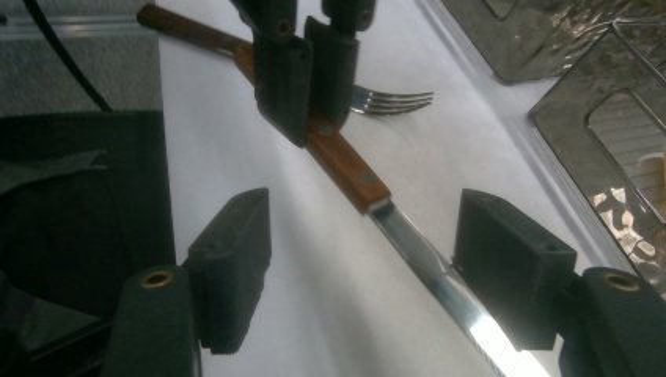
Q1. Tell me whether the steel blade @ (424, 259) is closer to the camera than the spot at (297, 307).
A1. yep

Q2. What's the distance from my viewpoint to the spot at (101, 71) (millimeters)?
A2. 988

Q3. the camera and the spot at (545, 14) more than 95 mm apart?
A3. yep

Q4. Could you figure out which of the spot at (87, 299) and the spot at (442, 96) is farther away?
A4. spot at (442, 96)

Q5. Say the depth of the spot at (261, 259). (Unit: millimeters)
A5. 88

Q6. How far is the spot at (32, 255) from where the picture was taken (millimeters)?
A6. 209

